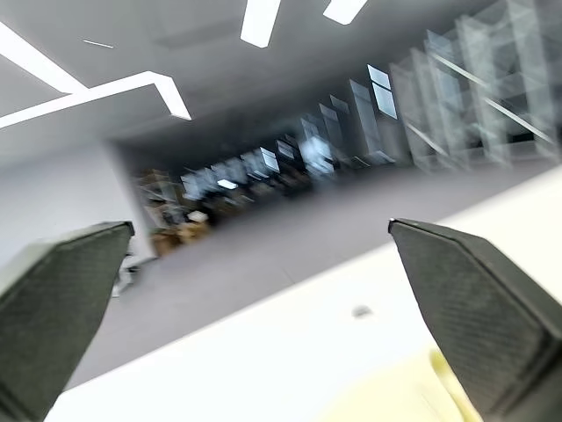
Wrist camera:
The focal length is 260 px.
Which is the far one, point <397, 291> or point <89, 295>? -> point <397, 291>
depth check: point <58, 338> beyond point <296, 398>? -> no
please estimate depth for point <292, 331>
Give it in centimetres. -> 44.1 cm
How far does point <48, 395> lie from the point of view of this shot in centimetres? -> 6.0 cm
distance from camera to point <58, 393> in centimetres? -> 6.3 cm
